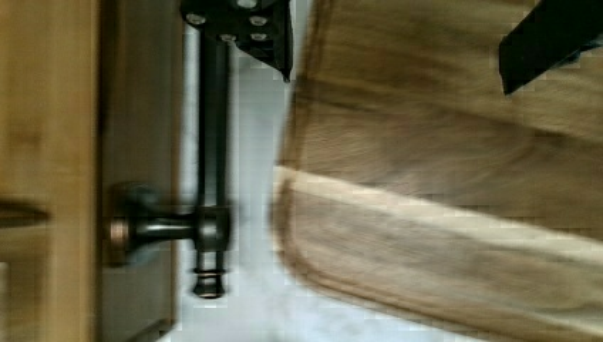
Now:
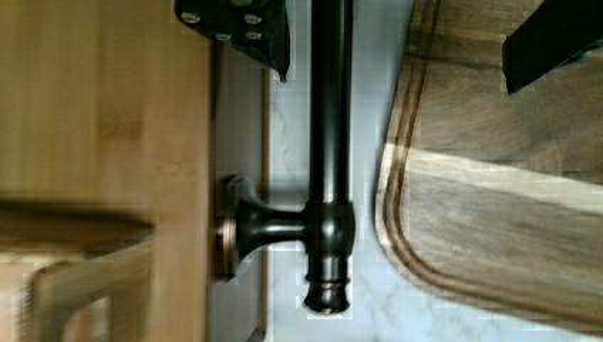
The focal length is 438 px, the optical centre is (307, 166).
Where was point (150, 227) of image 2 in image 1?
[47, 216]
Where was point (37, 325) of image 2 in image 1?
out of view
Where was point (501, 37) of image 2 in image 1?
[368, 85]
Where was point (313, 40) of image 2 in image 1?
[203, 77]
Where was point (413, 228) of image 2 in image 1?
[298, 236]
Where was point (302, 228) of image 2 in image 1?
[188, 228]
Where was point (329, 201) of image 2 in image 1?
[209, 205]
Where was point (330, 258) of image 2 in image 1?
[208, 252]
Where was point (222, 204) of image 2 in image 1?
[115, 204]
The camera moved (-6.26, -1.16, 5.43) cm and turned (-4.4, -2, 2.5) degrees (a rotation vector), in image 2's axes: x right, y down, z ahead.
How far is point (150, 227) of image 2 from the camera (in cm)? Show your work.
Match in image 1: (47, 216)
Lens distortion: small
With the camera's turn undone = (47, 216) rotated by (4.4, 2, -2.5) degrees = (71, 192)
Disparity in x = 71 - 150 = -79 px
Pixels from centre = 71 - 307 = -236 px
Depth = (focal length * move right - pixels from centre * move ahead) / disparity = (438 * (-6.26) - (-236) * 5.43) / (-79) = (-2741.88 - (-1281.48)) / (-79) = -1460.4 / (-79) = 18.5 cm
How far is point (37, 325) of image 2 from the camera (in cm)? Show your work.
Match in image 1: out of view, so can't triangulate
Depth by eye ≈ 12.2 cm
